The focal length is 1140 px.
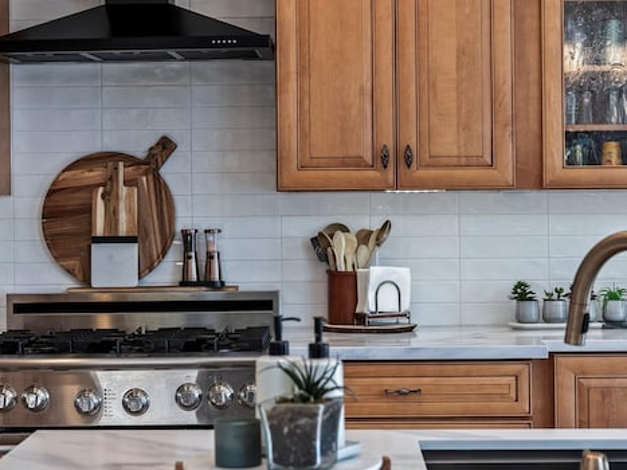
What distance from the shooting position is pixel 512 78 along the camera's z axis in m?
3.78

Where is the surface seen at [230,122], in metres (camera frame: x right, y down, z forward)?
(-0.31, -0.41, 4.17)

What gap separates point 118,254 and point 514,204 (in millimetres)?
1454

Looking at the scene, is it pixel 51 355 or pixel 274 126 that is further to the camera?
pixel 274 126

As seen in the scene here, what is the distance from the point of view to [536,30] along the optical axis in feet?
12.5

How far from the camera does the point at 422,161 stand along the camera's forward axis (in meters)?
3.79

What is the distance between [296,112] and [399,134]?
0.35 meters

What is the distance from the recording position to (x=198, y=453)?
2049mm

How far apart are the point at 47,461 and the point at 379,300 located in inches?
81.7

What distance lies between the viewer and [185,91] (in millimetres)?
4168

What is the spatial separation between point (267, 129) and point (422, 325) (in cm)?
91

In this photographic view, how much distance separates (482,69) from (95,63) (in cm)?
142

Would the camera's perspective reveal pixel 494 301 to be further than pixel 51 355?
Yes

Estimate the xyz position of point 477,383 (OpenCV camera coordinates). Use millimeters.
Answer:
(504, 457, 3531)

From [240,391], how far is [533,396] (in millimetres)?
905

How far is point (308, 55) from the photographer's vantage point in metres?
3.77

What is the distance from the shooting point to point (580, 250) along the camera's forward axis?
4.18 m

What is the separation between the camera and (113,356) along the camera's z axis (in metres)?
3.52

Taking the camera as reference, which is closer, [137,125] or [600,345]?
[600,345]

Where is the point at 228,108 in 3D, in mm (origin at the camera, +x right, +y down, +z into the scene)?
(-311, -466, 4173)

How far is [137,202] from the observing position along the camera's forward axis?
4166mm
